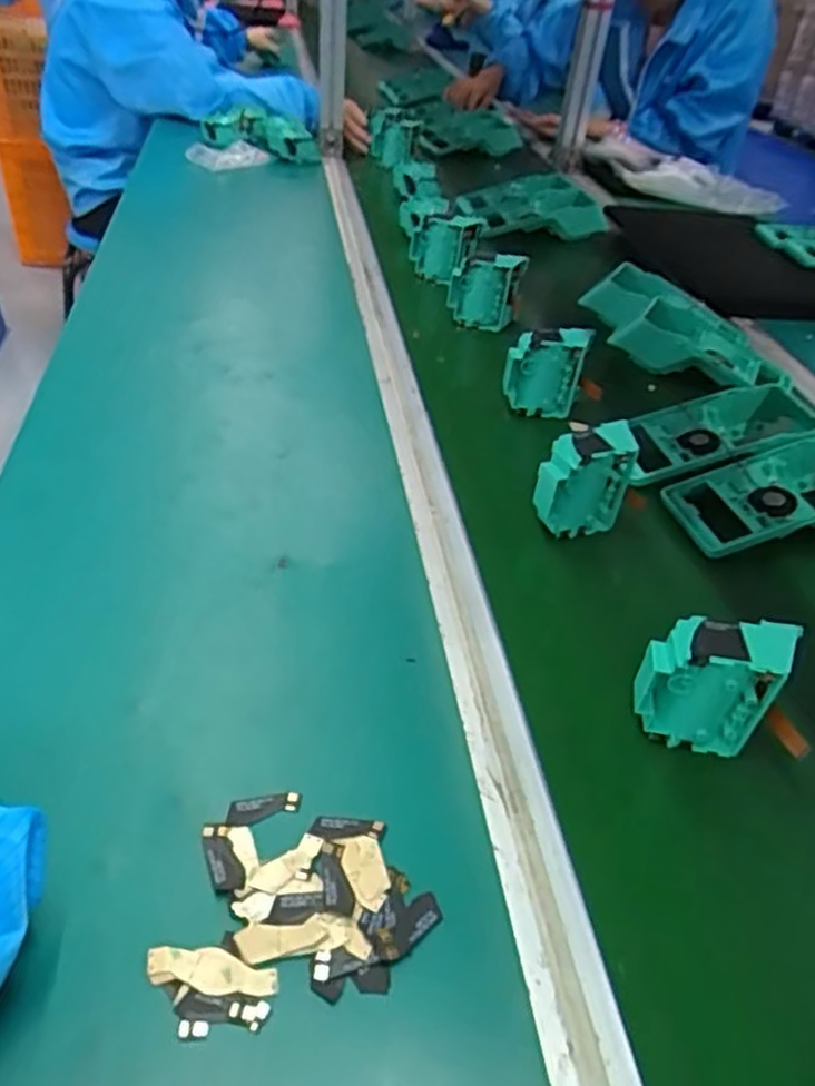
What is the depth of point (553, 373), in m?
0.68
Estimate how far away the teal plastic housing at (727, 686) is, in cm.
42.7
